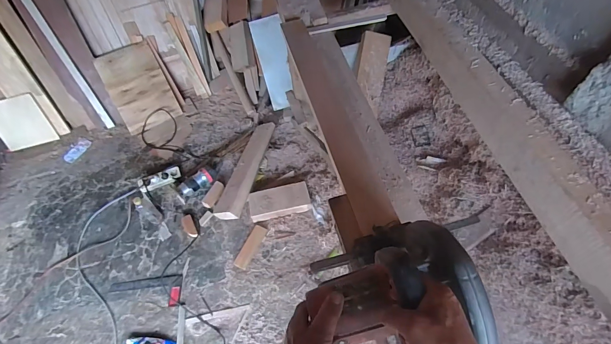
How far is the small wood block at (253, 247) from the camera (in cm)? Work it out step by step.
Opposite edges: (263, 226), (238, 268)
True size ≈ 20.1 cm
Size in the image = √((263 − 238)² + (268 − 226)²) = 49 px
Focal length ≈ 340 px
Depth = focal length × true size / size in the image = 340 × 20.1 / 49 = 139.5 cm
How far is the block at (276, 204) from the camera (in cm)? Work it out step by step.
Opposite edges: (249, 208), (309, 194)
True size ≈ 27.4 cm
Size in the image = √((309 − 249)² + (208 − 194)²) = 62 px
Depth = focal length × true size / size in the image = 340 × 27.4 / 62 = 150.3 cm
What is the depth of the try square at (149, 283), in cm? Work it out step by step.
Opposite edges: (109, 290), (181, 289)
True size ≈ 29.0 cm
Size in the image = √((181 − 109)² + (290 − 289)²) = 72 px
Depth = focal length × true size / size in the image = 340 × 29.0 / 72 = 136.9 cm
